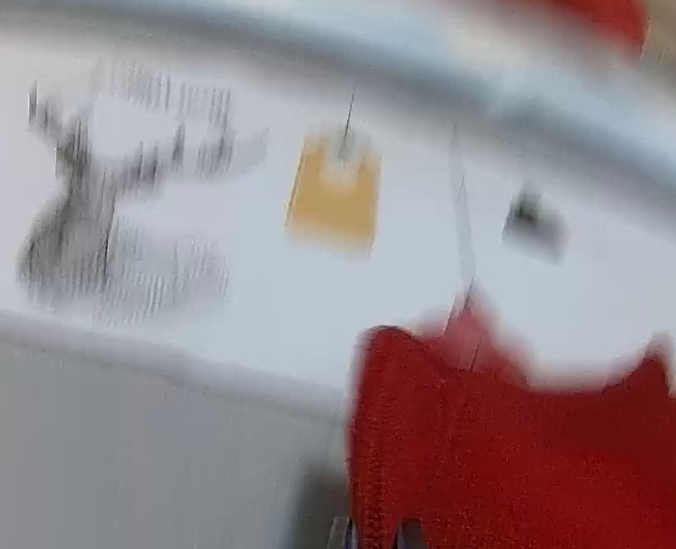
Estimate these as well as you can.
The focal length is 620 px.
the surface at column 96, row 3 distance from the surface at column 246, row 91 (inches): 9.1
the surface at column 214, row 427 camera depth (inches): 11.1
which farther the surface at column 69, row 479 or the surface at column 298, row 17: surface at column 298, row 17
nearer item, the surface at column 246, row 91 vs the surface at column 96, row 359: surface at column 96, row 359
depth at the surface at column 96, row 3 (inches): 22.7
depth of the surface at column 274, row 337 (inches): 13.1
